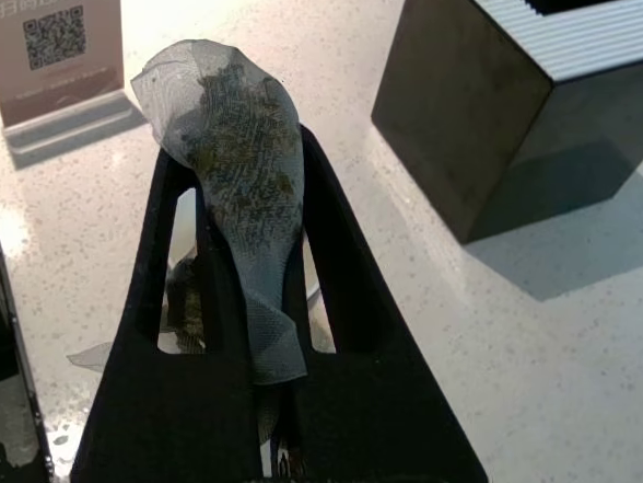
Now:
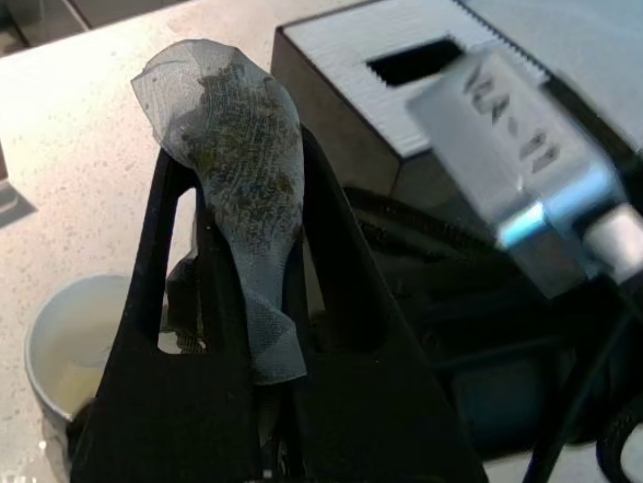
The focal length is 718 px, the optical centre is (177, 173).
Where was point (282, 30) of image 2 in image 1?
out of view
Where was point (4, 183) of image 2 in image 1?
[120, 93]
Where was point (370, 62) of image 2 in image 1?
out of view
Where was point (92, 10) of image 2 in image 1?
out of view
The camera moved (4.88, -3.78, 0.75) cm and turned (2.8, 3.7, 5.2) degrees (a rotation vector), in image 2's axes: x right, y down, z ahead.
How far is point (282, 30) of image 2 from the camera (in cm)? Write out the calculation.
Match in image 1: out of view, so can't triangulate
Depth: about 45.4 cm
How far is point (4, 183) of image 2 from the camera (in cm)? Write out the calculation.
Match in image 1: (120, 93)
Lens distortion: small
Without the rotation = (120, 93) rotated by (-2.8, -3.7, -5.2) degrees = (68, 135)
Shift in x = 68 - 4 = 64 px
Pixels from centre = 68 - 177 = -109 px
Depth = (focal length * move right - pixels from centre * move ahead) / shift = (718 * 4.88 - (-109) * 0.75) / 64 = (3503.84 - (-81.75)) / 64 = 3585.59 / 64 = 56.0 cm
